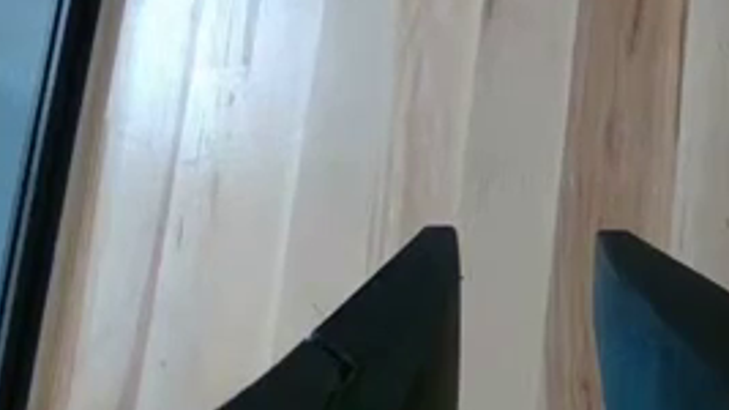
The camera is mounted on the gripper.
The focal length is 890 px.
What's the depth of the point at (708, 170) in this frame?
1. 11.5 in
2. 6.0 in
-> 1. 11.5 in
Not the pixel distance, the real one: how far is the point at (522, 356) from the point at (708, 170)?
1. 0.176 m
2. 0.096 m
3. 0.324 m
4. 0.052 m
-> 2. 0.096 m
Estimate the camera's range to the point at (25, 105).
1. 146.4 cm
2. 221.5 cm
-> 2. 221.5 cm
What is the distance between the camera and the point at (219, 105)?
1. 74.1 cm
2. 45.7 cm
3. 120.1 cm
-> 2. 45.7 cm
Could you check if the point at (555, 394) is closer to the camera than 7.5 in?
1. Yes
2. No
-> 2. No
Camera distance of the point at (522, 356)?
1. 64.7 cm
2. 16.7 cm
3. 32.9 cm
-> 3. 32.9 cm
